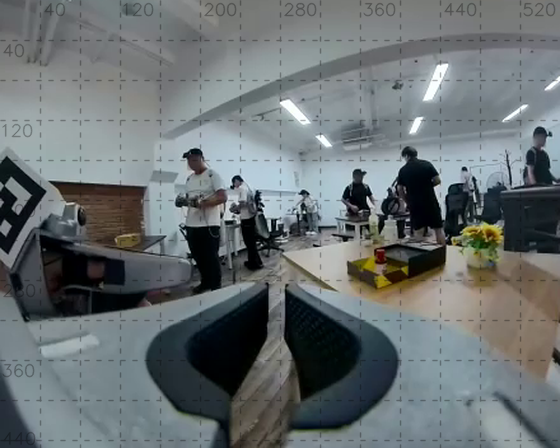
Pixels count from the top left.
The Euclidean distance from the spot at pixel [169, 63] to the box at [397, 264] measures 3.49 m.
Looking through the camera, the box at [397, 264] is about 0.71 m away.
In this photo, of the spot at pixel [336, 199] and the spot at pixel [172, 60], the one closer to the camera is the spot at pixel [172, 60].
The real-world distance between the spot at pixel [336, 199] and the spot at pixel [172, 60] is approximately 5.51 m.
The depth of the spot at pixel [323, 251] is 1.19 m.
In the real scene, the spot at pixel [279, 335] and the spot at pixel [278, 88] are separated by 2.16 m, point to point.
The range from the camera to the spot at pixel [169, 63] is 1.98 m.
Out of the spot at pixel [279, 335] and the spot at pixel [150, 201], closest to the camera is the spot at pixel [279, 335].
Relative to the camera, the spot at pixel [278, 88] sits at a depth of 1.52 m.
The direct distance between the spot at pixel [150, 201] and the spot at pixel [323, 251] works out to 2.47 m.
